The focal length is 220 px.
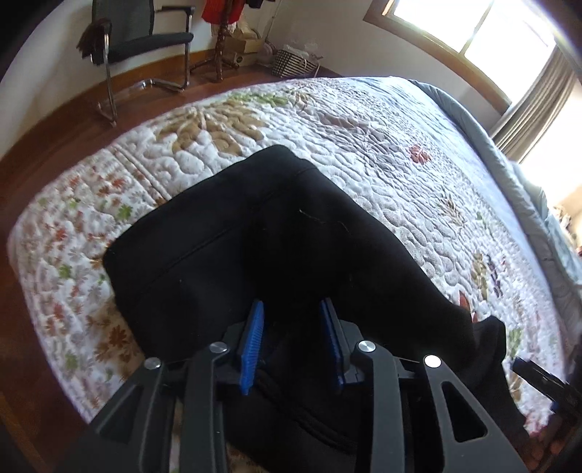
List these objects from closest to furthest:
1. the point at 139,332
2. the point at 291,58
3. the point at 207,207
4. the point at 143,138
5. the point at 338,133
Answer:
1. the point at 139,332
2. the point at 207,207
3. the point at 143,138
4. the point at 338,133
5. the point at 291,58

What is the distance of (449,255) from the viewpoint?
229 mm

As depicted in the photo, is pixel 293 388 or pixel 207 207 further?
pixel 207 207

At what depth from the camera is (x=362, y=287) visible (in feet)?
0.405

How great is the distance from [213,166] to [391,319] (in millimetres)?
177

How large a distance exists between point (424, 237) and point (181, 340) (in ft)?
0.834

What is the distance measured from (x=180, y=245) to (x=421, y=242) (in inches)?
9.19

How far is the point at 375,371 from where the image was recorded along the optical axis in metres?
0.060

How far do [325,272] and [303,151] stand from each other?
6.08 inches

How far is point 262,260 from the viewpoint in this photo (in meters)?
0.131

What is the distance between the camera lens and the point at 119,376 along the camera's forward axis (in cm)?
8.7

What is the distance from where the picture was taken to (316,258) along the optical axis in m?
0.128

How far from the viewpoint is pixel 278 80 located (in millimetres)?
1432

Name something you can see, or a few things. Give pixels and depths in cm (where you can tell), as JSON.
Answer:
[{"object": "bright window", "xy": [473, 26]}, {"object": "flowered quilt", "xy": [363, 145], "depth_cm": 29.2}, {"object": "wooden coat stand", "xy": [222, 43]}, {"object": "black armchair", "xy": [145, 39]}, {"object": "wood floor", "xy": [54, 145]}]

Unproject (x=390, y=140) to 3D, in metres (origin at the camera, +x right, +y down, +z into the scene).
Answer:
(0.176, -0.191, 0.336)

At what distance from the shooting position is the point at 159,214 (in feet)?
0.428

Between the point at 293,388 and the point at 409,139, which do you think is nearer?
the point at 293,388

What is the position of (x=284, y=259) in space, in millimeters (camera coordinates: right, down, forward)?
(-3, 6, 130)
